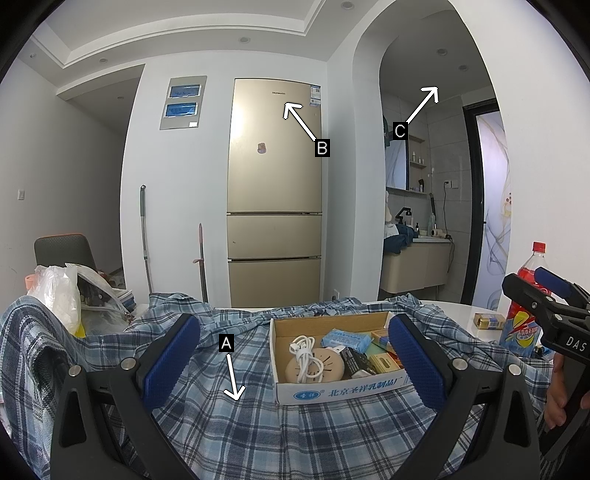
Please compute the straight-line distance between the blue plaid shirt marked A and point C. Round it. My estimate is 2.63 m.
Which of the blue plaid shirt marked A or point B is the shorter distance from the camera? The blue plaid shirt marked A is closer.
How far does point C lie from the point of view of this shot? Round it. 1.50 m or so.
